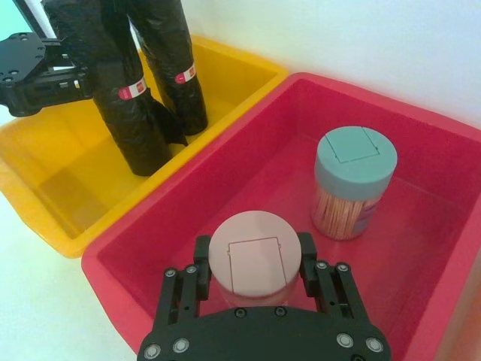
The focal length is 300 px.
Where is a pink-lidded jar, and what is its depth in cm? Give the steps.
Pixel: (254, 259)
Opposite edges: (208, 254), (301, 254)
Span in the image = 301 - 208 = 93 px
Physical span ~ 4.7 cm
Distance from the camera = focal length * physical span / span in the image = 300 * 4.7 / 93 = 15.2 cm
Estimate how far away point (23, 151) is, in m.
0.280
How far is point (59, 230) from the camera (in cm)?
19.2
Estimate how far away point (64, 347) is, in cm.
21.1
